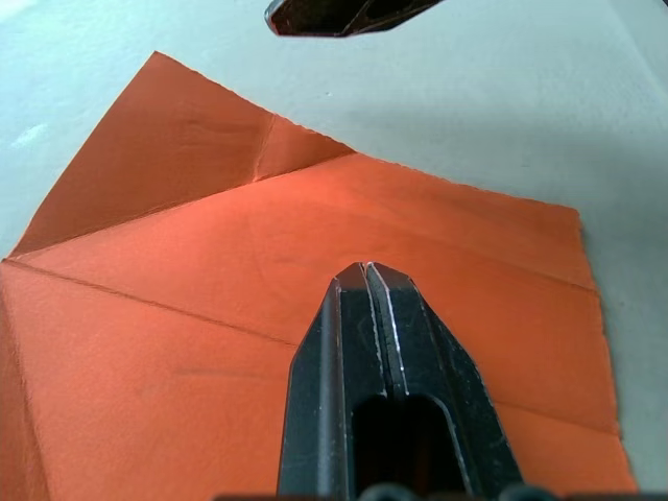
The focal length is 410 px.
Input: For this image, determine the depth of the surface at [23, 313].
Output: about 3.7 in
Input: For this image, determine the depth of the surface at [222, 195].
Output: about 4.8 in
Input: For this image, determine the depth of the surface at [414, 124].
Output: about 5.9 in
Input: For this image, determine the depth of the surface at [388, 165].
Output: about 5.3 in
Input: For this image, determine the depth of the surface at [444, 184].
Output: about 5.2 in
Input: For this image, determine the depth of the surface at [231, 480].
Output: about 3.0 in
